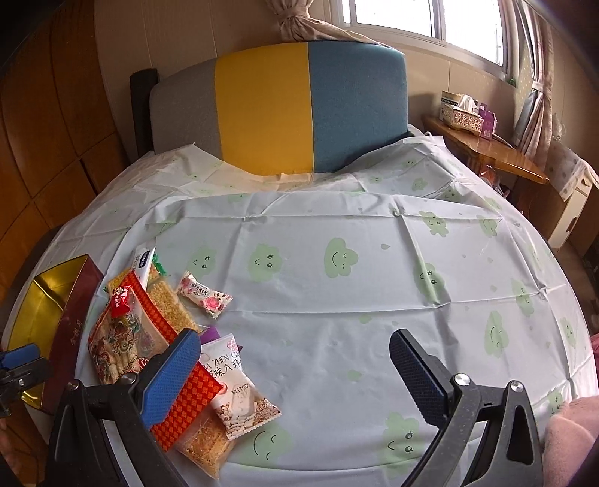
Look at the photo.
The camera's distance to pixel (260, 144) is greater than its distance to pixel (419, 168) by twenty-five centimetres.
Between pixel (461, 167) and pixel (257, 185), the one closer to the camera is pixel (461, 167).
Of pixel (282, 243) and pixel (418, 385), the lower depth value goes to pixel (418, 385).
